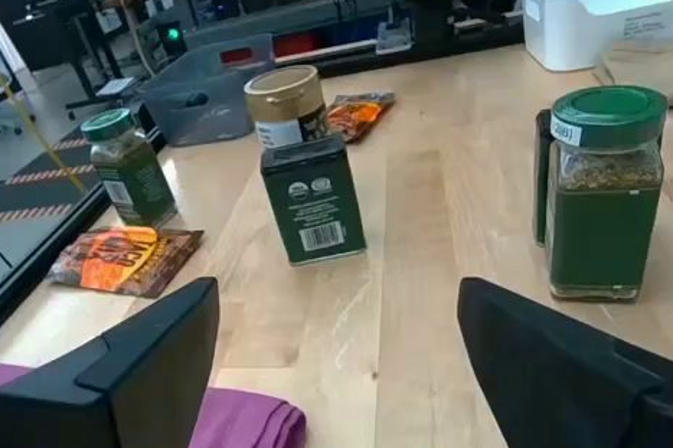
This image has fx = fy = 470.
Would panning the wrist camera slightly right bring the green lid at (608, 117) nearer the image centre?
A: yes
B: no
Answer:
A
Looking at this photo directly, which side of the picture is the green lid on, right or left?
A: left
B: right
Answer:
B
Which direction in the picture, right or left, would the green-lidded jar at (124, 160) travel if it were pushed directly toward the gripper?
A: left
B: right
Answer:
B
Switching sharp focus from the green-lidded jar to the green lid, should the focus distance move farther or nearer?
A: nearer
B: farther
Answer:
A
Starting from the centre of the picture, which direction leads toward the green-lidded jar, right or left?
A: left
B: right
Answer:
A
